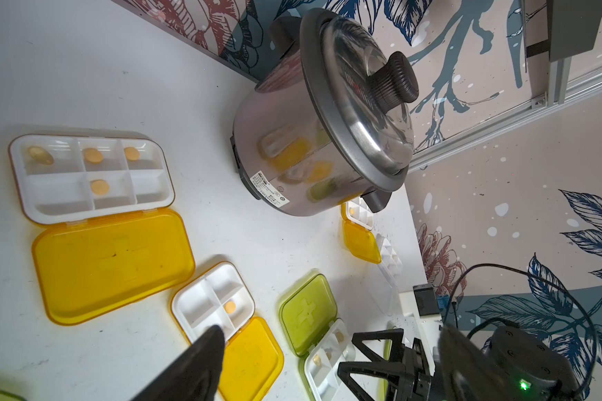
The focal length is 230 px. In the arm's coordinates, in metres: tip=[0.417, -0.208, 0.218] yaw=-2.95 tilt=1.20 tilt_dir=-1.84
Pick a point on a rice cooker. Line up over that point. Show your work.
Rice cooker: pixel (286, 144)
Spot straight below the gripper: (164, 339)
Gap right in the picture ≈ 0.025 m
Gap up in the picture ≈ 0.163 m
Picture right, in the arm's axes = (cos(yaw), sin(yaw)) = (cos(-2.95), sin(-2.95)) = (-0.982, -0.190)
Picture up, in the arm's axes = (-sin(yaw), cos(yaw)) = (0.190, -0.982)
Move = gap right × picture right + gap up × picture up = 0.025 × (-0.982, -0.190) + 0.163 × (0.190, -0.982) = (0.006, -0.165) m
Target = tip + move = (0.417, -0.208) + (0.006, -0.165) = (0.423, -0.373) m
Length of the move = √(0.006² + (-0.165)²) = 0.165 m
Lined up already (within 0.02 m)? 0.165 ≥ 0.02, so no
